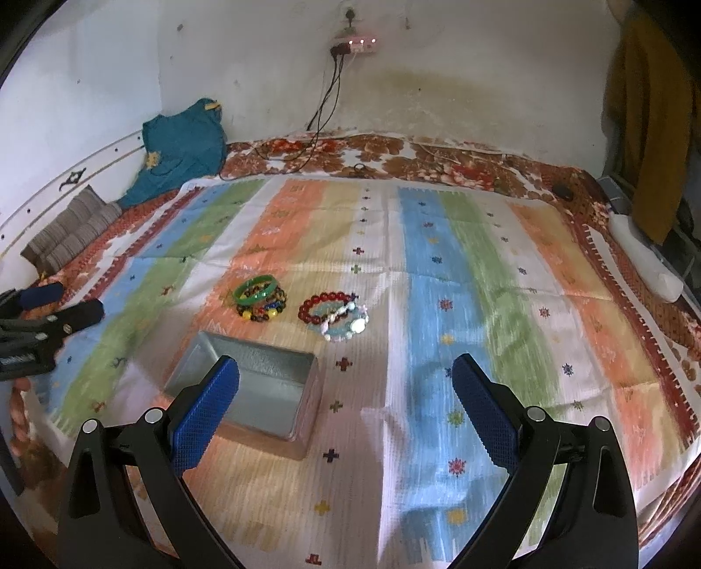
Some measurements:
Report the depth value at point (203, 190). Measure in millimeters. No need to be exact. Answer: 746 millimeters
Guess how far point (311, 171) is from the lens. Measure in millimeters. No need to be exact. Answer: 801 millimeters
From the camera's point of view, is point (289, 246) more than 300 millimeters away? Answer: yep
